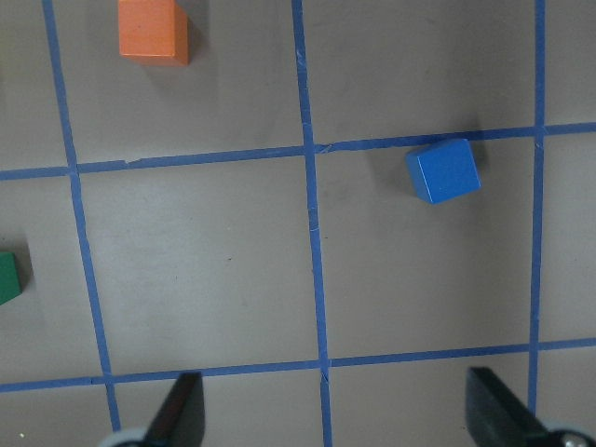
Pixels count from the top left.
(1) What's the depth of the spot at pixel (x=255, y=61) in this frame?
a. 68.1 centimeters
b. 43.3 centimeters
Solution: b
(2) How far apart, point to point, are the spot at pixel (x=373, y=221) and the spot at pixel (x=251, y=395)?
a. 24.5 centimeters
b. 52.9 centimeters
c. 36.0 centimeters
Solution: a
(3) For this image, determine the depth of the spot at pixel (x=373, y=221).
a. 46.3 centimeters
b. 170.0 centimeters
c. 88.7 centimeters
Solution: a
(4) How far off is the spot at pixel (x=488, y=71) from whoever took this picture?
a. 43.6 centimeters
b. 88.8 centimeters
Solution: a
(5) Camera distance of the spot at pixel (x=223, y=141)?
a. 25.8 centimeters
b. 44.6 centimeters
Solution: b
